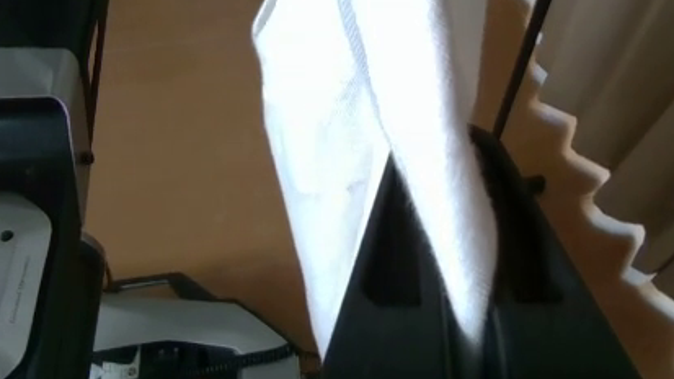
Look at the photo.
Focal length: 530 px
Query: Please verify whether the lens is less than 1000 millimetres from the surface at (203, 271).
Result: No
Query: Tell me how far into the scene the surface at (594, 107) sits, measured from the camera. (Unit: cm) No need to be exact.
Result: About 125 centimetres
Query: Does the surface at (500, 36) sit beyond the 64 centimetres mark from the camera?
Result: Yes
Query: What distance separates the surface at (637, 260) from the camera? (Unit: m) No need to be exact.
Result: About 1.15 metres
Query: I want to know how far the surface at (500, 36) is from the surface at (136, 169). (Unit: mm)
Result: About 1082 millimetres
